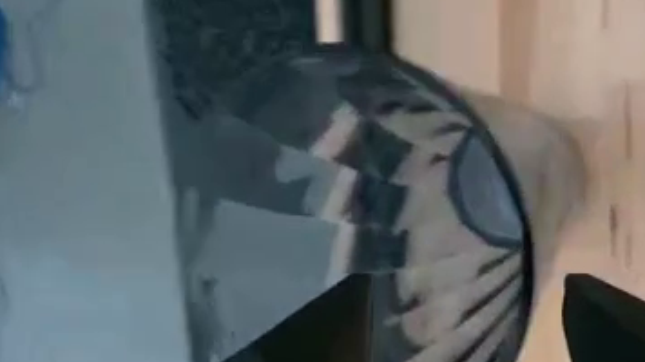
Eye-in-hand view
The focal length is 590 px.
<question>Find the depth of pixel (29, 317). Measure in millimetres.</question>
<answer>1881 mm.</answer>
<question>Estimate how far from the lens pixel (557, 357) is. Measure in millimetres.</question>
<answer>256 mm.</answer>
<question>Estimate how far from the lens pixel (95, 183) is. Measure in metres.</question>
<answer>1.666 m.</answer>
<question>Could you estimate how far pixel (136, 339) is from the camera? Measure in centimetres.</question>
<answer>163.9 cm.</answer>
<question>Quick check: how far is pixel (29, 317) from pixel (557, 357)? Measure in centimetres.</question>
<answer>191.5 cm.</answer>
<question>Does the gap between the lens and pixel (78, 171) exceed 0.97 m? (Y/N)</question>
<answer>Y.</answer>
